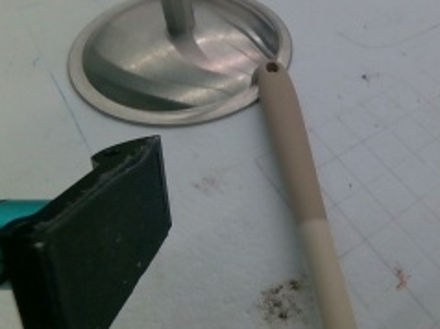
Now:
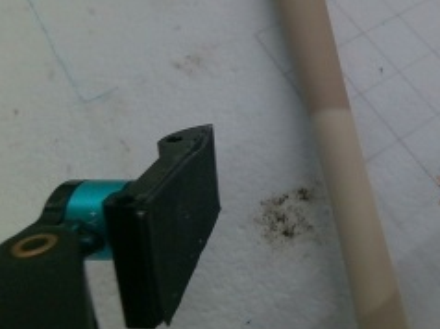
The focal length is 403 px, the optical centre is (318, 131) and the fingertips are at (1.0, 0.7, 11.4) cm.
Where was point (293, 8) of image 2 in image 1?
[284, 141]
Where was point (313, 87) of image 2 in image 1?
[300, 201]
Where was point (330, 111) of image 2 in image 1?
[312, 221]
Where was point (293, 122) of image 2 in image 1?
[285, 229]
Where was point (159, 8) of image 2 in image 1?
[182, 140]
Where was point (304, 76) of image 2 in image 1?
[292, 192]
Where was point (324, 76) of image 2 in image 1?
[308, 194]
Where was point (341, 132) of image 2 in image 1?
[321, 236]
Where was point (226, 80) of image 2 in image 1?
[234, 196]
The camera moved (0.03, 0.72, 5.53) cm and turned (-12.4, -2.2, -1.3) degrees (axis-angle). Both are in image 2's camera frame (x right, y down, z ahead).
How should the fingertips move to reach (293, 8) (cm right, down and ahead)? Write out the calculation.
Match in image 1: (284, 141)
Lens distortion: small
With the camera's turn undone = (284, 141) rotated by (12.4, 2.2, 1.3) degrees = (300, 52)
Shift in y = 52 − 8 = 44 px
Pixels from centre = 52 − 131 = -79 px
Depth = (focal length × move down − pixels from centre × move ahead) / shift = (403 × 0.72 − (-79) × 5.53) / 44 = (290.16 − (-436.87)) / 44 = 727.03 / 44 = 16.5 cm
Right of the camera = (x − centre x) × depth / focal length = (293 − 318) × 16.5 / 403 = -1.0 cm
Down from the camera = (y − centre y) × depth / focal length = (8 − 131) × 16.5 / 403 = -5.0 cm
From the fingertips = (right, down, depth) − fingertips = (-1.0, -5.0, 16.5) − (1.0, 0.7, 11.4) = (-2.0, -5.7, 5.1) cm
Between the fingers? no
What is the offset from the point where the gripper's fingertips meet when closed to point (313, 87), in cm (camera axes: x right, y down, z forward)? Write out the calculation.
Match in image 1: (300, 201)
Lens distortion: small
With the camera's turn undone = (300, 201) rotated by (12.4, 2.2, 1.3) degrees = (315, 113)
Shift in y = 113 − 87 = 26 px
Pixels from centre = 113 − 131 = -18 px
Depth = (focal length × move down − pixels from centre × move ahead) / shift = (403 × 0.72 − (-18) × 5.53) / 26 = (290.16 − (-99.54)) / 26 = 389.7 / 26 = 15.0 cm
Right of the camera = (x − centre x) × depth / focal length = (313 − 318) × 15.0 / 403 = -0.2 cm
Down from the camera = (y − centre y) × depth / focal length = (87 − 131) × 15.0 / 403 = -1.6 cm
From the fingertips = (right, down, depth) − fingertips = (-0.2, -1.6, 15.0) − (1.0, 0.7, 11.4) = (-1.2, -2.3, 3.6) cm
Between the fingers? no
